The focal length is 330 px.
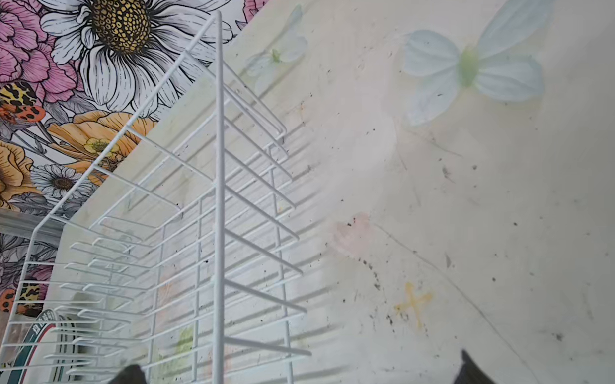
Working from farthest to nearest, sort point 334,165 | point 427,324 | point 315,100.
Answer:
point 315,100 → point 334,165 → point 427,324

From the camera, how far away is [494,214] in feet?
0.638

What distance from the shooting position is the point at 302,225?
0.291m

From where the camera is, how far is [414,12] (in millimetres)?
283

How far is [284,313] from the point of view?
0.897ft

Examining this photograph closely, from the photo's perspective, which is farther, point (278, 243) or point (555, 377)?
point (278, 243)

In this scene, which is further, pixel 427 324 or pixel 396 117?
pixel 396 117

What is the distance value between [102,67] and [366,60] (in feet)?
1.508

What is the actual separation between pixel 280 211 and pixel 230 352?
0.128 metres

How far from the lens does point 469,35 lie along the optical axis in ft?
0.792

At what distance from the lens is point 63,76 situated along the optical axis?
0.539 meters

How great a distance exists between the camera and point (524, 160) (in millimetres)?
193

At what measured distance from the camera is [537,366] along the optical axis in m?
0.162

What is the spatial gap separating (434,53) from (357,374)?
22.1 cm

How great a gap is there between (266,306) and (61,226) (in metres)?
0.850

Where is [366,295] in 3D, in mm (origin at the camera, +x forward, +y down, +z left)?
(231, 67, -40)

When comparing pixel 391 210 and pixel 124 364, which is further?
pixel 124 364

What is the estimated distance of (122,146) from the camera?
68.3 cm

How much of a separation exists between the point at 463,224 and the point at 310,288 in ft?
0.400

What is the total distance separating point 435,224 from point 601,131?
9.3cm

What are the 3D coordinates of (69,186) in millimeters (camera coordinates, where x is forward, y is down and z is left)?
(764, -12, 557)

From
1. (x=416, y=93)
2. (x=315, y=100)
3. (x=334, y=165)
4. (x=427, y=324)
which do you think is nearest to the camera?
(x=427, y=324)

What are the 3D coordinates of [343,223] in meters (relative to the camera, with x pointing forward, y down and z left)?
(0.263, 0.023, -0.028)
